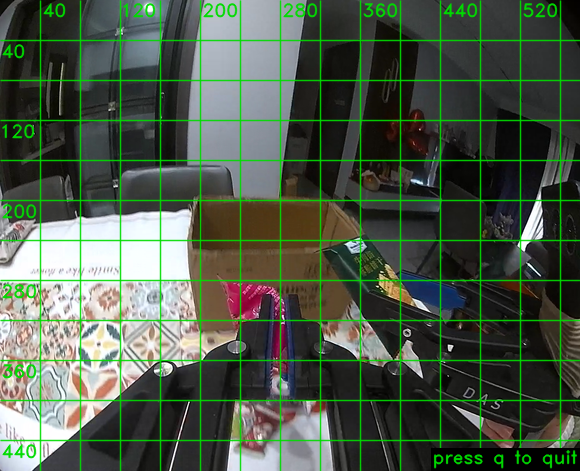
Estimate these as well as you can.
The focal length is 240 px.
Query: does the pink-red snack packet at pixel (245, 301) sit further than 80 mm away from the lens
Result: yes
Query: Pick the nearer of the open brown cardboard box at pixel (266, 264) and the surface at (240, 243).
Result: In the depth comparison of the open brown cardboard box at pixel (266, 264) and the surface at (240, 243), the closer one is the open brown cardboard box at pixel (266, 264).
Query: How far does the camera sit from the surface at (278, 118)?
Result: The depth of the surface at (278, 118) is 1297 mm.
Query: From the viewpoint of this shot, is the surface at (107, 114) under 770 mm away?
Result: no
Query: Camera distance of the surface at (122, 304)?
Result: The surface at (122, 304) sits 318 mm from the camera.
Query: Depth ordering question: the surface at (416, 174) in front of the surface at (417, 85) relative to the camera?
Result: no
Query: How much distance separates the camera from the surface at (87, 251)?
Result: The camera is separated from the surface at (87, 251) by 404 mm.
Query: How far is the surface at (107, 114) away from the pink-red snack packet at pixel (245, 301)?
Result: The Euclidean distance from the surface at (107, 114) to the pink-red snack packet at pixel (245, 301) measures 1554 mm.
